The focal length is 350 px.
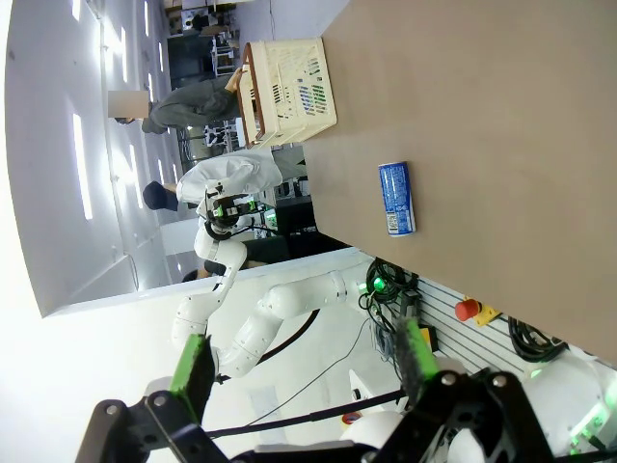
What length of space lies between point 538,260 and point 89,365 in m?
2.162

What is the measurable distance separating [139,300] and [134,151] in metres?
3.163

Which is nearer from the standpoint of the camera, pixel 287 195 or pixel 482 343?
pixel 482 343

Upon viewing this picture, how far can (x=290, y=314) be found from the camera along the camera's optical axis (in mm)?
1062

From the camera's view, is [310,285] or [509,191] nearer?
[509,191]

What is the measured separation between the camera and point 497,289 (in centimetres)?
44.8

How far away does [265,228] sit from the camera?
267.5 cm

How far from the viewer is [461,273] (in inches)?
20.83

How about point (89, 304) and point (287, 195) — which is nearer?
point (89, 304)

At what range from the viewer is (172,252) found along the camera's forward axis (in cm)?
402.1

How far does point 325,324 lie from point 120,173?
307.4cm

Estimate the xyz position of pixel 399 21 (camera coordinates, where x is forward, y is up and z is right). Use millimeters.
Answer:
(512, 376, 157)

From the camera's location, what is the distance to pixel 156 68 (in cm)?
482.0

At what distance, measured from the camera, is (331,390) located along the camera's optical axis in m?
1.877

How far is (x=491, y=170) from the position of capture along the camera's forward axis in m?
0.416

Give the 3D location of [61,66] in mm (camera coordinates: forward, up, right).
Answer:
(2211, 1492, -2140)

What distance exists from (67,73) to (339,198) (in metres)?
2.939

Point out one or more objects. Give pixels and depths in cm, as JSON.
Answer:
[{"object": "can", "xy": [395, 198], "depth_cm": 61.6}, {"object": "basket", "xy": [290, 78], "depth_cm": 84.3}]
